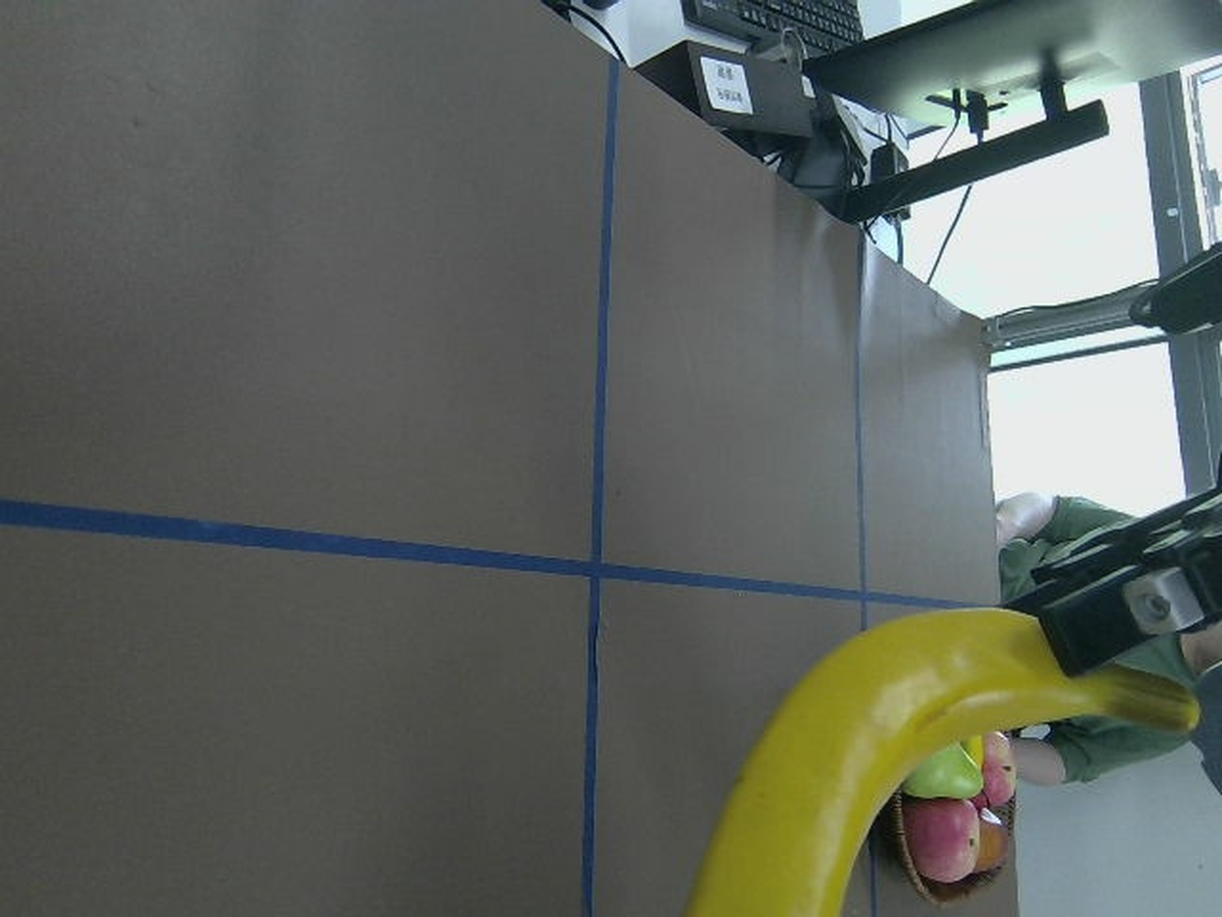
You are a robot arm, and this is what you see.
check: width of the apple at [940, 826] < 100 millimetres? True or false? true
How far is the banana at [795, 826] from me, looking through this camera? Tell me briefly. Approximately 244 millimetres.
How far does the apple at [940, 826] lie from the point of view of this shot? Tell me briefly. Roughly 838 millimetres from the viewpoint.
